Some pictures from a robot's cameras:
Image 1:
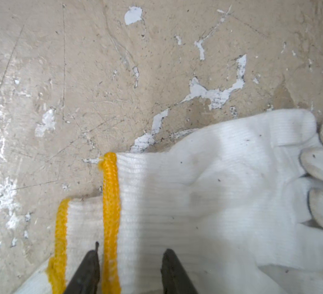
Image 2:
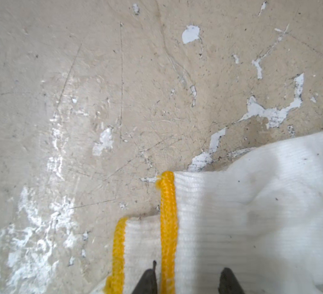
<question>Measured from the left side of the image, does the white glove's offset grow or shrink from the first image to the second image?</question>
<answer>grow</answer>
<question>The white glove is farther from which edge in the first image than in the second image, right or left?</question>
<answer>right</answer>
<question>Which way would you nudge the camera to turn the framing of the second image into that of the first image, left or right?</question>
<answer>right</answer>
